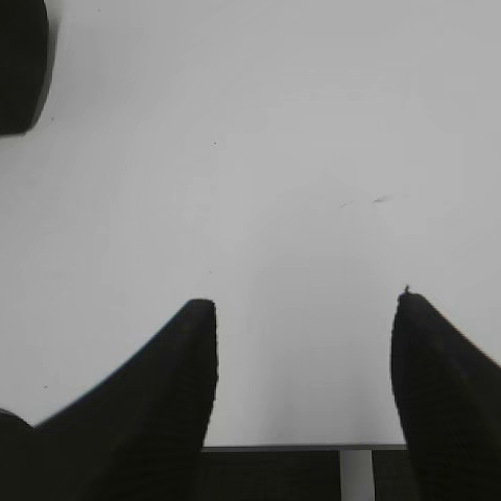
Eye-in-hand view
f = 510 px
how far is the spot @ x=7, y=63 away from the gripper tips
(in cm) Just the number.

27.1

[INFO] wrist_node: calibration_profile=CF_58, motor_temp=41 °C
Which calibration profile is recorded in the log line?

The calibration profile recorded in the log line is CF_58.

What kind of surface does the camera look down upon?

The camera looks down upon a plain, pale surface with a few small marks.

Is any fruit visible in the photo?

No, no fruit is visible in the photo.

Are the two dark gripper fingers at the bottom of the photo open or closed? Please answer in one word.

Open

